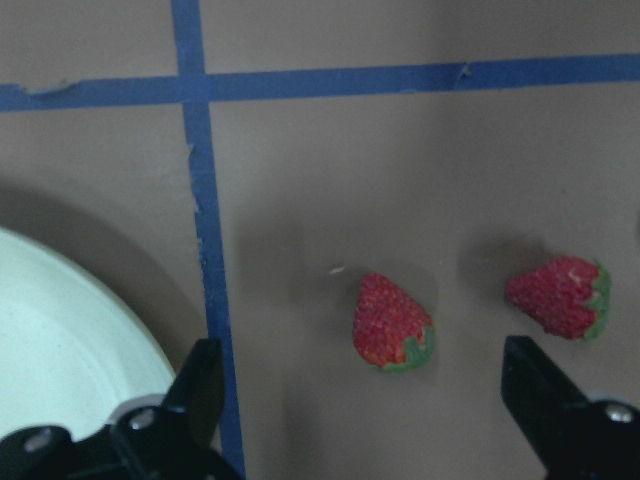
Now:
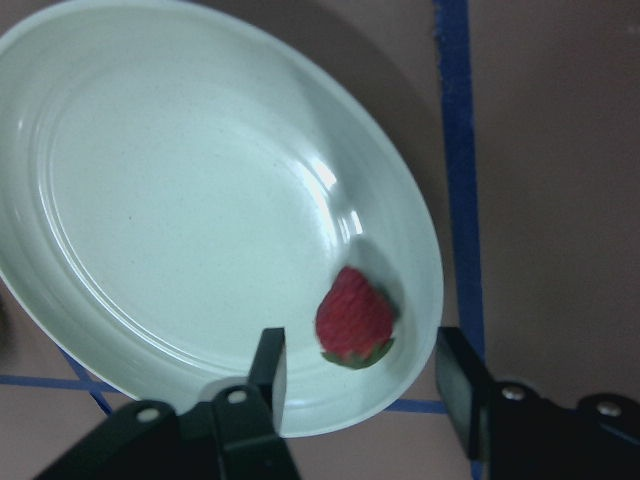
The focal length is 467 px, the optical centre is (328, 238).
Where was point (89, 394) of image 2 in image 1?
out of view
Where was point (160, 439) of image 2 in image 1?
on the gripper
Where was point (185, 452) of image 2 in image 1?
on the gripper
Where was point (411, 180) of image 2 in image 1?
[170, 370]
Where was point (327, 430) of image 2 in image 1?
out of view
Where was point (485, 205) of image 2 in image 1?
[241, 385]
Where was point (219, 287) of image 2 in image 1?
out of view
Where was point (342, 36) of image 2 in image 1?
[127, 251]
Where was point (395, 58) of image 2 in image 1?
[169, 271]
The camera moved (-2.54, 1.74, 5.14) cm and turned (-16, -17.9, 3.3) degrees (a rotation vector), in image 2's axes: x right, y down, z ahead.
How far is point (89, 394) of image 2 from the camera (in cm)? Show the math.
In image 1: out of view, so can't triangulate
Estimated depth ~ 31.0 cm
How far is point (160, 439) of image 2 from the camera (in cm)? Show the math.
In image 1: it moves with the camera, so can't triangulate
Estimated depth ~ 9.8 cm
